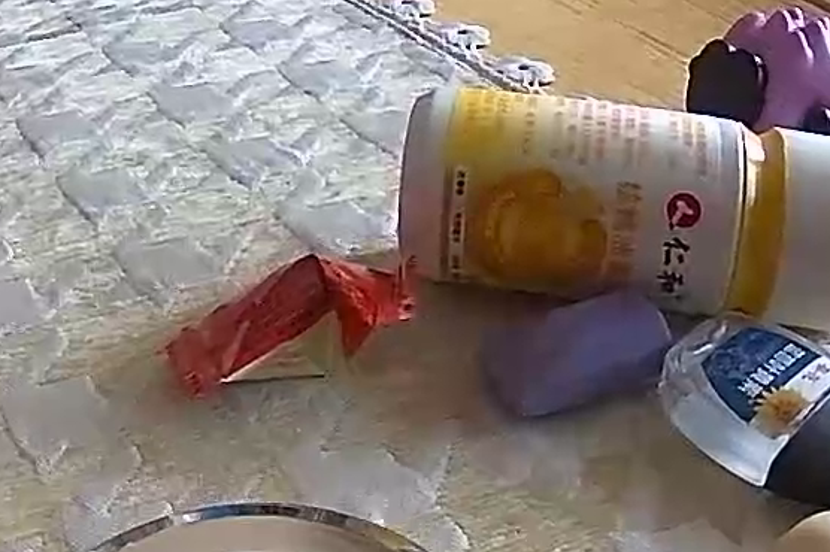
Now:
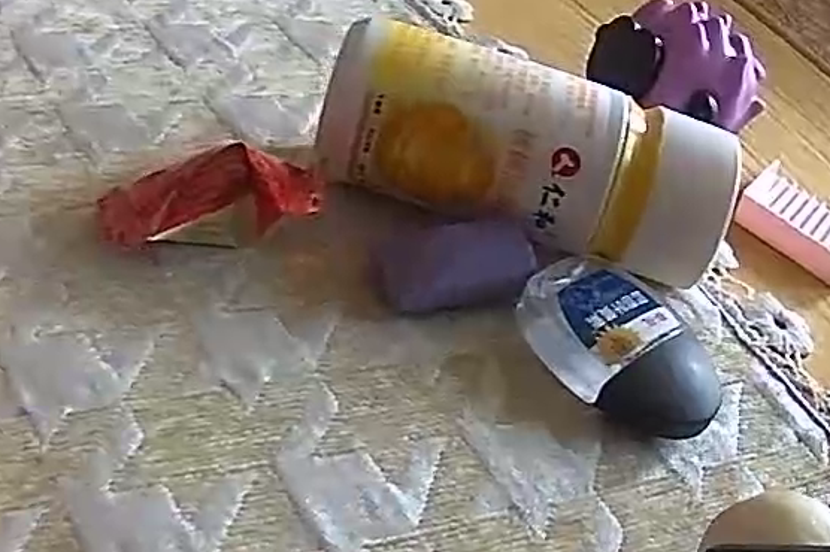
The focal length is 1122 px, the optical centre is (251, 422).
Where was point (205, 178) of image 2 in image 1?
[278, 300]
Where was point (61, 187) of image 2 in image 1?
[125, 337]
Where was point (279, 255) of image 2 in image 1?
[375, 376]
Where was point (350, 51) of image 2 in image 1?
[419, 127]
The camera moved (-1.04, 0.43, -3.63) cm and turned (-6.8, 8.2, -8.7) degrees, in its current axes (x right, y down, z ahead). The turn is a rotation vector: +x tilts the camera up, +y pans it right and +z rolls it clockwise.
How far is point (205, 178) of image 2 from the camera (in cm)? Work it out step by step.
Match in image 1: (278, 300)
Lens distortion: small
Corrected for the turn = (278, 300) rotated by (6.8, -8.2, 8.7) degrees = (145, 155)
Disparity in x = 145 - 205 = -60 px
Pixels from centre = 145 - 251 = -106 px
Depth = (focal length × move right - pixels from centre × move ahead) / disparity = (1122 × (-1.04) - (-106) × (-3.63)) / (-60) = (-1166.88 - 384.78) / (-60) = -1551.66 / (-60) = 25.9 cm
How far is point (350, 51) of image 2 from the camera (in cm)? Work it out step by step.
Match in image 1: (419, 127)
Lens distortion: too large to triangulate
Depth by eye ≈ 26.9 cm
